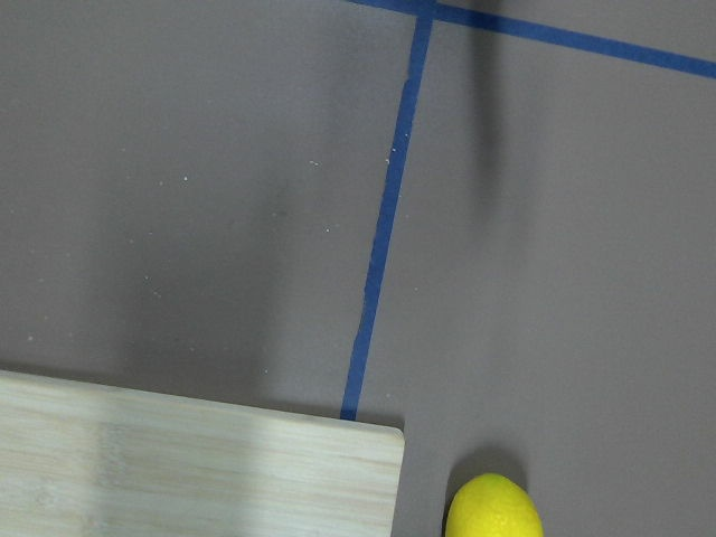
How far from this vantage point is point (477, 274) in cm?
32.5

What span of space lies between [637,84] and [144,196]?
1.032 ft

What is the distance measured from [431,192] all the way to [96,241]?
0.680 feet

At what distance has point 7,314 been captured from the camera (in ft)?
1.030

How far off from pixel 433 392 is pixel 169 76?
0.253m

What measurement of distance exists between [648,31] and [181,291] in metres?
0.334

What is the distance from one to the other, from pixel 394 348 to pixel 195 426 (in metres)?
0.128

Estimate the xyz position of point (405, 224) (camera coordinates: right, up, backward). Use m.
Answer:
(0.029, 0.027, -0.322)

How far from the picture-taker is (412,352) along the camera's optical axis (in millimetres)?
325

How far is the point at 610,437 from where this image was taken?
0.332 meters

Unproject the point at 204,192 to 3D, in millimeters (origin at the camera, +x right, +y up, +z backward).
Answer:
(-95, 45, -317)

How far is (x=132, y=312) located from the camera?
0.317 m

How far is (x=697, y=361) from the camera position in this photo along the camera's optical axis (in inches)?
13.11

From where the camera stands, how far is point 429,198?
32.2cm

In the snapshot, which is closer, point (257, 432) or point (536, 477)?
point (257, 432)

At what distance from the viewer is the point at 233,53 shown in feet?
1.032

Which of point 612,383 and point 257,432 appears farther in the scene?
point 612,383

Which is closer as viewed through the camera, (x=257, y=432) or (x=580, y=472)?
(x=257, y=432)

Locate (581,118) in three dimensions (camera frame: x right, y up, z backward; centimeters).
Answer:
(13.9, 9.3, -32.5)

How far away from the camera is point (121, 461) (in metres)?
0.305

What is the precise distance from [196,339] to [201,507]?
0.326 feet
